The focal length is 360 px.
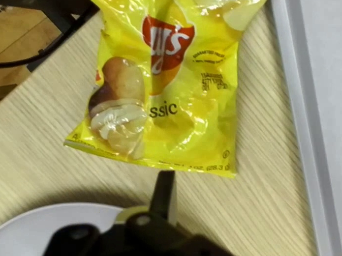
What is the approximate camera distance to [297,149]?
0.890 ft

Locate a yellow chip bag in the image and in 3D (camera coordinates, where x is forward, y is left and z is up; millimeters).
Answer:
[168, 82], at (236, 2, 30)

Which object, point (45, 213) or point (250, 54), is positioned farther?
point (45, 213)

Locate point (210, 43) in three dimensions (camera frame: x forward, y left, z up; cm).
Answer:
(23.6, -2.6, 5.5)

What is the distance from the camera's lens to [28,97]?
0.301 metres

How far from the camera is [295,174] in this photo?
27.7cm

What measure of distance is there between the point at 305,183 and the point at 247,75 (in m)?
0.098

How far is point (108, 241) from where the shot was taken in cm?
11.0

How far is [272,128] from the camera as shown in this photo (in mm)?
271

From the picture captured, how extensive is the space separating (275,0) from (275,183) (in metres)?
0.138

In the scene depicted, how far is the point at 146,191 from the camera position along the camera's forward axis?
0.303 metres

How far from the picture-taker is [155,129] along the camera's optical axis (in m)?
0.239

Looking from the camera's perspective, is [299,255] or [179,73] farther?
[299,255]

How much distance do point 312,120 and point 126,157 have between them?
135 mm

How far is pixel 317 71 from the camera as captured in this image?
25.2cm

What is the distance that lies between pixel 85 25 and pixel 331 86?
0.614 feet

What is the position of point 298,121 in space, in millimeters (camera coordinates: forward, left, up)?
(249, -91, 5)
